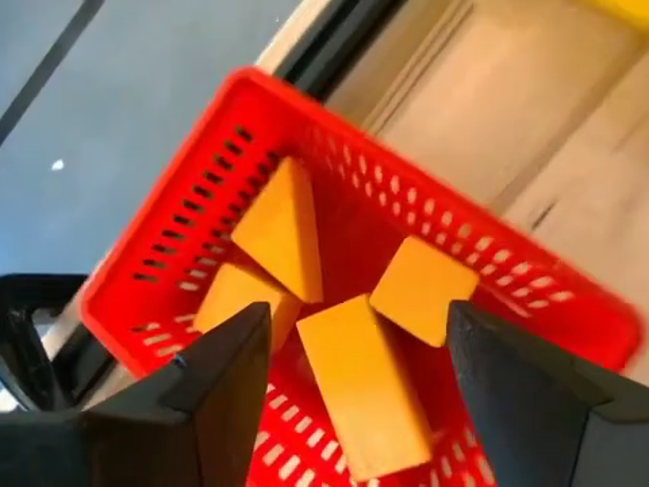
<question>Estimate the left/right move needed to align the gripper with the orange block located at 427,279. Answer in millimetres.</question>
<answer>right by 25</answer>
<question>The orange block located at 427,279: how far in front of the fingers, along the direction the hand points, in millimetres? Leave out the unit.</question>
<answer>40</answer>
